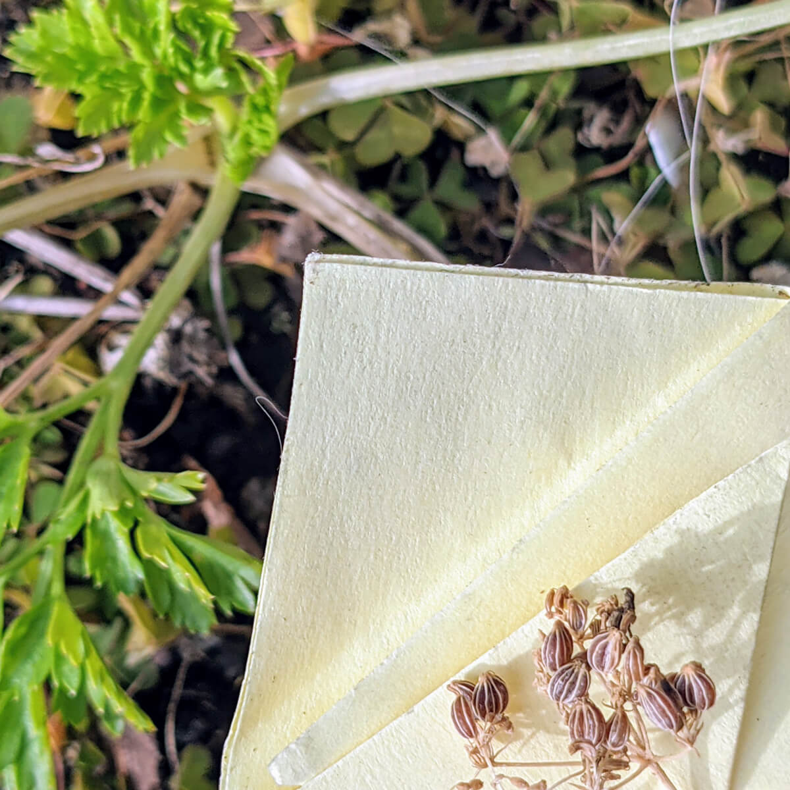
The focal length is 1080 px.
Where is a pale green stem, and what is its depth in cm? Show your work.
Pixel: (168, 301)
Endpoints: (104, 450), (230, 180)
Apparent size = sqrt((230 - 104)^2 + (450 - 180)^2) = 298 px
True size: about 2.0 cm
Depth = focal length * true size / apparent size = 1080 * 2.0 / 298 = 7.2 cm
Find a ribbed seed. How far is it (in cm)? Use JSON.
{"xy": [557, 647], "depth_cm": 5.0}
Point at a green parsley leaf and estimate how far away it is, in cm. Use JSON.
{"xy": [86, 675], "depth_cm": 6.5}
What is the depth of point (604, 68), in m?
0.070
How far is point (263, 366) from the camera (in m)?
0.072
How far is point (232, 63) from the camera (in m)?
0.064
